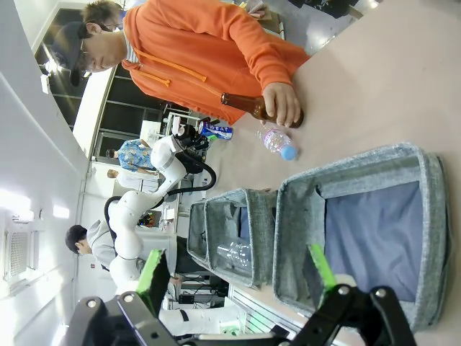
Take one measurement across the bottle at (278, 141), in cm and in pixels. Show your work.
Physical size ≈ 5.3 cm
Opposite edges: (270, 150), (285, 134)
Size in the image = √((285 − 270)² + (150 − 134)²) = 22 px
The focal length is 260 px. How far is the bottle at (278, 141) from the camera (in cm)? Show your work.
Distance from the camera = focal length × physical size / size in the image = 260 × 5.3 / 22 = 62.6 cm
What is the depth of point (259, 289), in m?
0.636
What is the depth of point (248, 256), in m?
0.711
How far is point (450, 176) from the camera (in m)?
0.240
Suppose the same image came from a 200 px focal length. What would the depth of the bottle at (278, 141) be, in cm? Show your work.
Distance from the camera = focal length × physical size / size in the image = 200 × 5.3 / 22 = 48.2 cm
